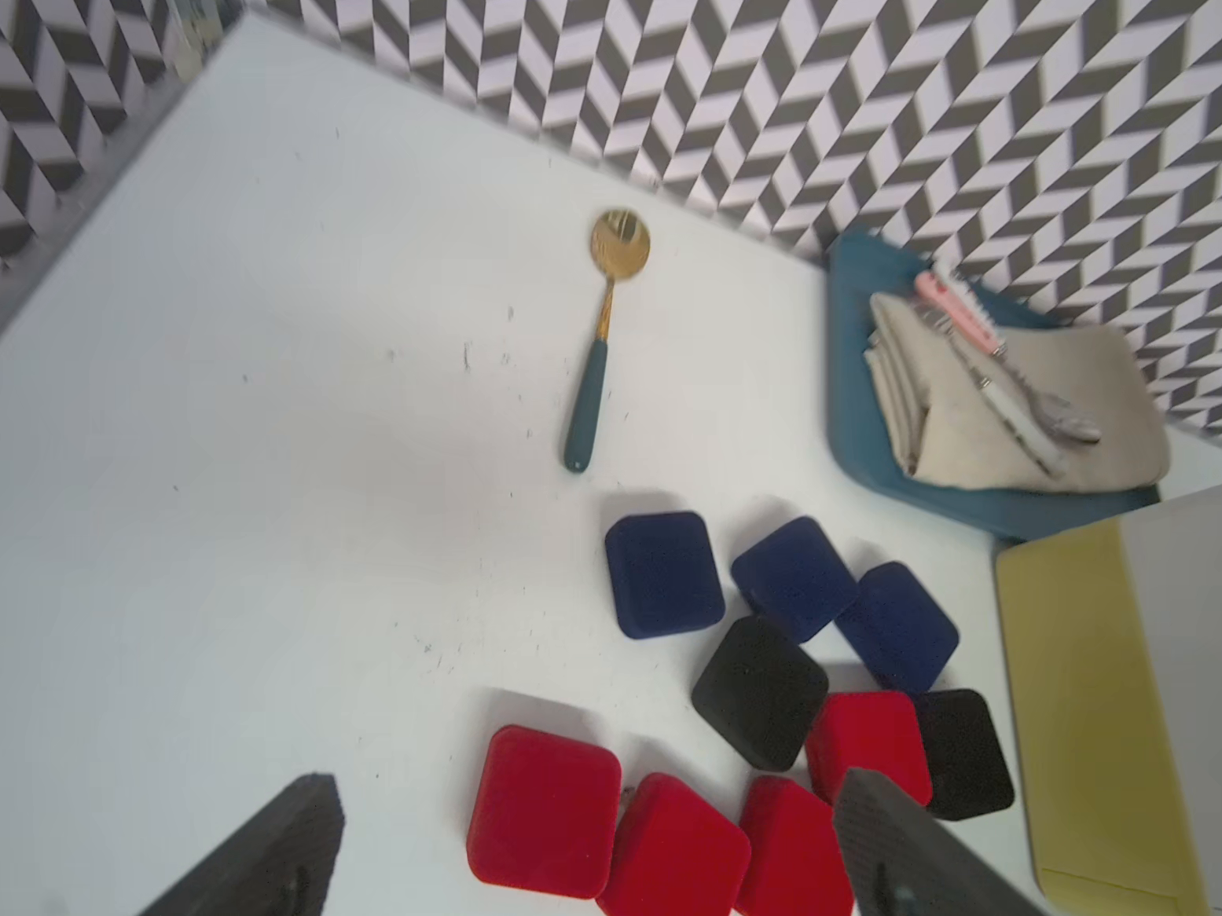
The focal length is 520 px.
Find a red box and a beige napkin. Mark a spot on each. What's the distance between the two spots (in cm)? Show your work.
Red box: pixel (682, 851), depth ≈ 23.8 cm
Beige napkin: pixel (954, 445), depth ≈ 36.5 cm
Difference across the image ≈ 28.3 cm
Depth difference = 36.5 - 23.8 = 12.7 cm
Straight-line distance = √(difference across the image² + depth difference²) = √(28.3² + 12.7²) = 31.0 cm
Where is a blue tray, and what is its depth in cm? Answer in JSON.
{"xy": [871, 265], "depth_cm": 42.8}
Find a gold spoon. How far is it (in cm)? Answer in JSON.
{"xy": [619, 236], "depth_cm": 39.0}
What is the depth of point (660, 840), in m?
0.237
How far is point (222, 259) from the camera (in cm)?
30.5
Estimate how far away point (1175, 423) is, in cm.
51.8
